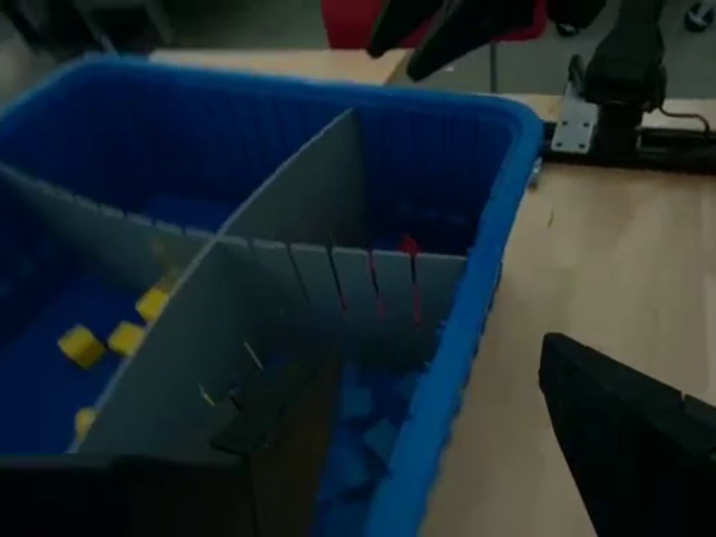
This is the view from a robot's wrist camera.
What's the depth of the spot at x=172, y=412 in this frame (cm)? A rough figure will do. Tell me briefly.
Around 36 cm.
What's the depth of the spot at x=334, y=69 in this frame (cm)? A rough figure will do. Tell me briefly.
Around 104 cm.
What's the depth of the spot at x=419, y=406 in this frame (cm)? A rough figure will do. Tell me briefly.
Around 26 cm.
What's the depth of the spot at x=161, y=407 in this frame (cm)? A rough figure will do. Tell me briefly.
Around 35 cm.
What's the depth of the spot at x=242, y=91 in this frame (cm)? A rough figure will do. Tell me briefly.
Around 53 cm.
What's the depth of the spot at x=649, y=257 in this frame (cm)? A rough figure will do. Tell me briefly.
Around 53 cm.
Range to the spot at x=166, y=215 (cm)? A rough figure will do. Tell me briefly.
Its depth is about 69 cm.
